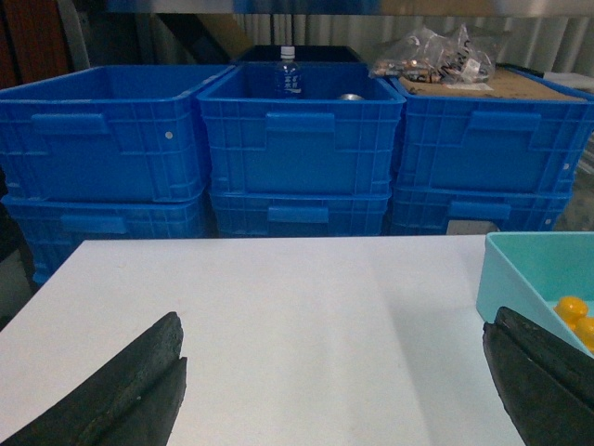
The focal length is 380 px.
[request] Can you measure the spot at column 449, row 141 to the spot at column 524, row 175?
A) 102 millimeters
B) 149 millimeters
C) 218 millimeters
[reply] B
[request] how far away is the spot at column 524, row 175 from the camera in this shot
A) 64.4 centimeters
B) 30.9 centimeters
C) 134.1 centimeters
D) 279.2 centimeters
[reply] A
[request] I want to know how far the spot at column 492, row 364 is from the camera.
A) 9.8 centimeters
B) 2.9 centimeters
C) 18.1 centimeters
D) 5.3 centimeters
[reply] A
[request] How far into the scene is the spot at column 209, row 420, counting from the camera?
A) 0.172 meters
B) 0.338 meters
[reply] B
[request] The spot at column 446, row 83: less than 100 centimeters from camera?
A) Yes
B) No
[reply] A
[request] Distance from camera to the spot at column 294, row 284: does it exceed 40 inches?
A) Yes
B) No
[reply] B
